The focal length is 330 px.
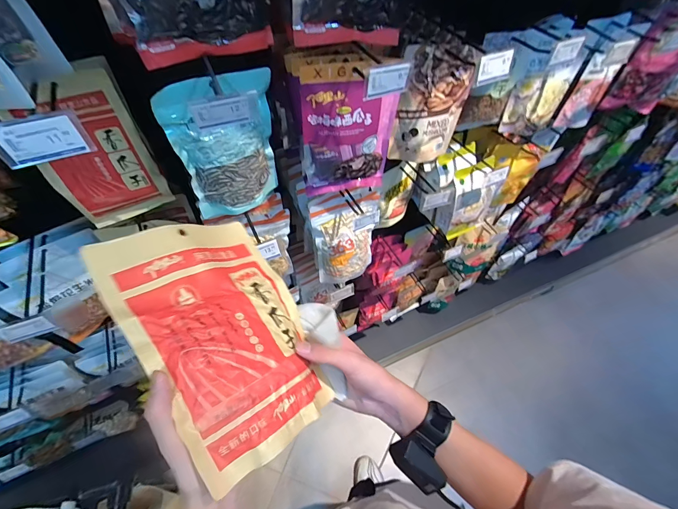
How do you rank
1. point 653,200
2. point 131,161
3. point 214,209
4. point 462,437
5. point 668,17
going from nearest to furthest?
point 462,437 → point 131,161 → point 214,209 → point 668,17 → point 653,200

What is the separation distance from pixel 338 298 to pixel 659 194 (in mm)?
1832

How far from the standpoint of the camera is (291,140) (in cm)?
72.8

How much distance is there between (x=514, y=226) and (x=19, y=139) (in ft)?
4.620

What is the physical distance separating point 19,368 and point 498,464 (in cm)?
99.5

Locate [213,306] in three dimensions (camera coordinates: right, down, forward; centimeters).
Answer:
(-13.0, 5.4, 34.6)

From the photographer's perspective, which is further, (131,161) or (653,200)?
(653,200)

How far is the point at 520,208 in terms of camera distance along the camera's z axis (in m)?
1.212

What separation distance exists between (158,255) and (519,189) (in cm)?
102.0

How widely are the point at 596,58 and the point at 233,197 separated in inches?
33.78

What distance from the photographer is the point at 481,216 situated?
3.146 feet

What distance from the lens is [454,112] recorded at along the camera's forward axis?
0.682 metres

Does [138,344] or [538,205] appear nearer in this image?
[138,344]

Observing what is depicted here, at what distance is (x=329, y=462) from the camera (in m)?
1.343

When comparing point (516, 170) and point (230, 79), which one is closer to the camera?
point (230, 79)

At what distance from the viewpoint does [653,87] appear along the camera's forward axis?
34.28 inches

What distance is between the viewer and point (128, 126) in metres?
0.520

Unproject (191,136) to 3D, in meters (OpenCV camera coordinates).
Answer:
(-0.226, -0.181, 0.513)

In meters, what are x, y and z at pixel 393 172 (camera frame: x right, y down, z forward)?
(0.142, -0.212, 0.854)

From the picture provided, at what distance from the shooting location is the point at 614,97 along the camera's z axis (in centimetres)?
88.7

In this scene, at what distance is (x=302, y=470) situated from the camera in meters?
1.335

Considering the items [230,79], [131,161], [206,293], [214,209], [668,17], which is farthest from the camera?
[668,17]

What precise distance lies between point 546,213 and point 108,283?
141.4 cm
